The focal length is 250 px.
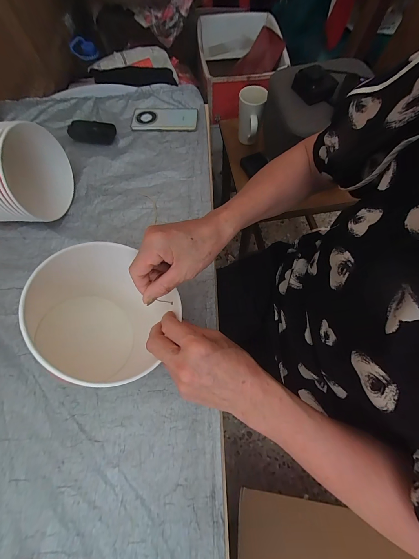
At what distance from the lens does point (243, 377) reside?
0.258 meters

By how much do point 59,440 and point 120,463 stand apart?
91 mm

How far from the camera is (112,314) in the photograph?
0.390 metres

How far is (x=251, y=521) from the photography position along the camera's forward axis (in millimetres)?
560

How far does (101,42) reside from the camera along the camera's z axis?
104.1 cm

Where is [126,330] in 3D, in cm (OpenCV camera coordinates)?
(-13.4, 7.8, 39.5)

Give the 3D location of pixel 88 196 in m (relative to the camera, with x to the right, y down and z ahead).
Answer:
(-0.255, -0.176, 0.500)

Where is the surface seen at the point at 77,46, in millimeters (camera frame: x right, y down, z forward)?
(-557, -982, 964)

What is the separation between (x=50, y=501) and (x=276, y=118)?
945mm

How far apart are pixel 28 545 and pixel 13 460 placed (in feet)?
0.307

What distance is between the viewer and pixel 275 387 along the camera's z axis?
26.5 cm

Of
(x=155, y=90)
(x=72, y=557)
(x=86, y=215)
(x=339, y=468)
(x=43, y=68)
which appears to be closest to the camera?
(x=339, y=468)

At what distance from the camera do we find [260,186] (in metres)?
0.322

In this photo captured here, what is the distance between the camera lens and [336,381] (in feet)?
1.019

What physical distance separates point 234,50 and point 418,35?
1.138m

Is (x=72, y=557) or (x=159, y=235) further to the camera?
(x=72, y=557)

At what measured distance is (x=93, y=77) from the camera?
81.3 cm

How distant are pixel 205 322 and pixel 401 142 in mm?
332

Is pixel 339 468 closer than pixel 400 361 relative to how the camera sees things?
No

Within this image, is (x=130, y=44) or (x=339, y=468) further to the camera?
(x=130, y=44)

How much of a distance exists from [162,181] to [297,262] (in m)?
0.330

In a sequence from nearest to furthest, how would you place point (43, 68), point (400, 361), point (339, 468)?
point (400, 361) < point (339, 468) < point (43, 68)

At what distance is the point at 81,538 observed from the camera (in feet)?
1.035
